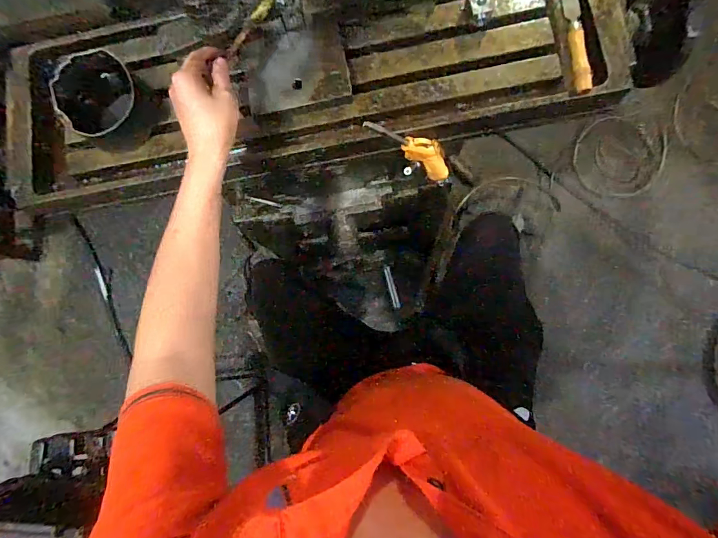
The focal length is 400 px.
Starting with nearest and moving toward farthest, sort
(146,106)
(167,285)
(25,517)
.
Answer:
1. (167,285)
2. (146,106)
3. (25,517)

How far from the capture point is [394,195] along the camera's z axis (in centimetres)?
67.0

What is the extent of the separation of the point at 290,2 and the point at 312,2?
26 millimetres

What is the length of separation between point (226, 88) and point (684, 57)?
58.0 centimetres

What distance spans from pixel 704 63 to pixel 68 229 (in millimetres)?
1820

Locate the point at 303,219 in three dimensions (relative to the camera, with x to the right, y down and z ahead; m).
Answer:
(-0.095, -0.086, 0.679)

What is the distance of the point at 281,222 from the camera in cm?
69.8

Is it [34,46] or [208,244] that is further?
[34,46]

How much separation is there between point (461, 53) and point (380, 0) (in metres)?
0.118

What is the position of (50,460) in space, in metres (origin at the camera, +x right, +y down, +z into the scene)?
(-0.553, 0.344, 0.710)

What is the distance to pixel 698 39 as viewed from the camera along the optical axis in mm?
498

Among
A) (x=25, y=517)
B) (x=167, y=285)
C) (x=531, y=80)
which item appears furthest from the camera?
(x=25, y=517)

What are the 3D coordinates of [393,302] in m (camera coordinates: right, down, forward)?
(0.062, 0.061, 0.708)

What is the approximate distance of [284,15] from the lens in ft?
1.590

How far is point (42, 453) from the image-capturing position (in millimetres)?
707

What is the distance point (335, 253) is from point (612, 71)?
17.77 inches

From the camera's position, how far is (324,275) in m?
0.685

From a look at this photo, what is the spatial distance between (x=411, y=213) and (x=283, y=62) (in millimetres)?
310

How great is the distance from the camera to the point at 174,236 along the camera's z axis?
15.18 inches

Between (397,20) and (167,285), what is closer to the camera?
(167,285)

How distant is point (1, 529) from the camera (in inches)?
23.76

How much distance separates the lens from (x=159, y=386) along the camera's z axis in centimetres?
33.8

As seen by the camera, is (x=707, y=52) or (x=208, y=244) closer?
(x=208, y=244)
